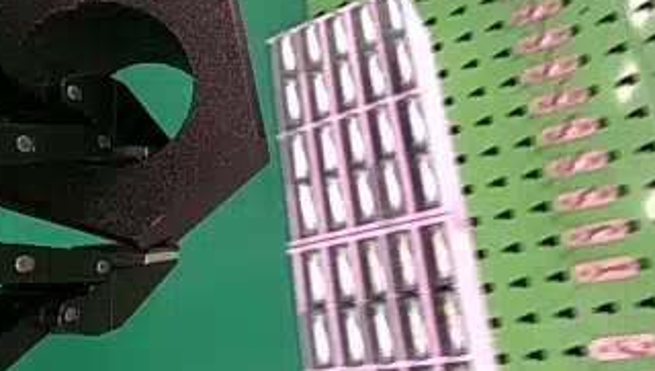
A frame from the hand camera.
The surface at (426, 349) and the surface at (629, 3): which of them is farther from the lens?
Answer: the surface at (629, 3)
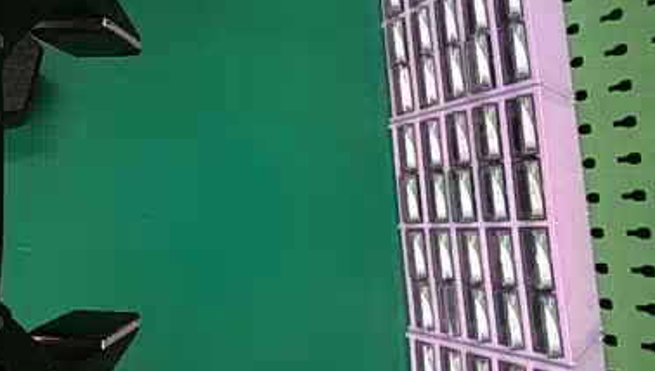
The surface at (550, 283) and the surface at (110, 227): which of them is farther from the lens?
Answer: the surface at (550, 283)
